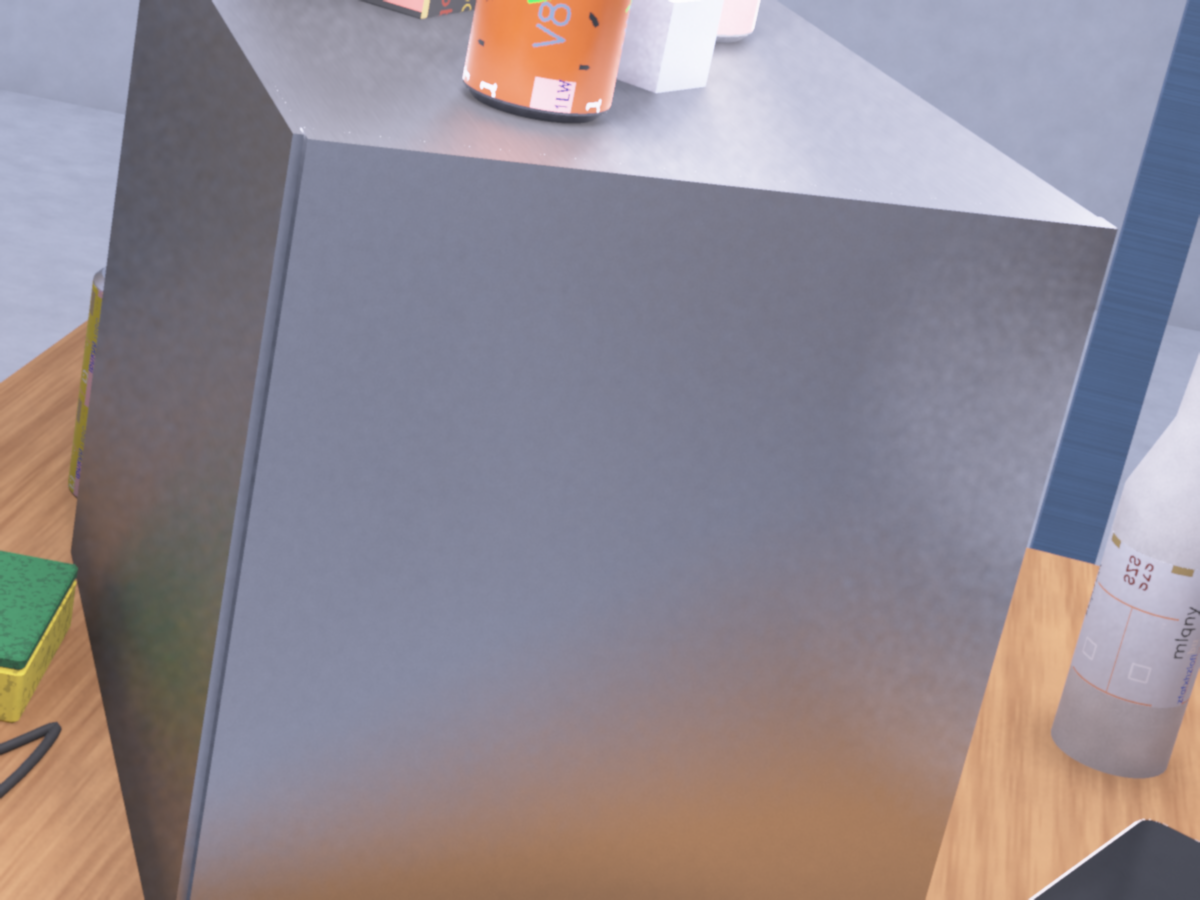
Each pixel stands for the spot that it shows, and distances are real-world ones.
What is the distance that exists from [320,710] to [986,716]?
480 millimetres

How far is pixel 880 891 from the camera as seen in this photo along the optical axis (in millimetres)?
930

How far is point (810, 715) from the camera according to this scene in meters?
0.885

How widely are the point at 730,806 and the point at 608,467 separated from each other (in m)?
0.156

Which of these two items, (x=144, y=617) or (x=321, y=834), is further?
(x=144, y=617)

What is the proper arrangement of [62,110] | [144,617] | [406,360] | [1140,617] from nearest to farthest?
[406,360] → [144,617] → [1140,617] → [62,110]

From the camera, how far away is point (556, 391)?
0.799 meters

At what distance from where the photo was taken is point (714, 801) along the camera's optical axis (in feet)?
2.915

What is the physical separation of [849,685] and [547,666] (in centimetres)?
12.0

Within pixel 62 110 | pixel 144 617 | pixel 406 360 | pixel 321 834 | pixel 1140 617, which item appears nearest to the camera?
pixel 406 360

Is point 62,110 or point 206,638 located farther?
point 62,110

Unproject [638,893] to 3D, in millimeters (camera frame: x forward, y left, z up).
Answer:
(896, -15, -168)

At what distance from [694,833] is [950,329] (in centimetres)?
21.5

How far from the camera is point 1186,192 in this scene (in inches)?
116.42

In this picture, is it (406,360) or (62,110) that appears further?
(62,110)

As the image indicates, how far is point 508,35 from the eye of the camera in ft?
2.653

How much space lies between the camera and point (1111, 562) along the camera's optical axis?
3.770 feet

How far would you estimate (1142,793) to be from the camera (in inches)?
45.47

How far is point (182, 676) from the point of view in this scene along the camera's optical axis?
0.862 metres

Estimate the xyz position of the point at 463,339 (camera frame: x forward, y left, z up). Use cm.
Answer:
(78.1, 4.5, 3.6)

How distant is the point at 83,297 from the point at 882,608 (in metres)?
2.763

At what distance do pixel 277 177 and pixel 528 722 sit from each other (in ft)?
0.723

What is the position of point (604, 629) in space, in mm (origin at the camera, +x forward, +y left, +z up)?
(843, -2, -64)
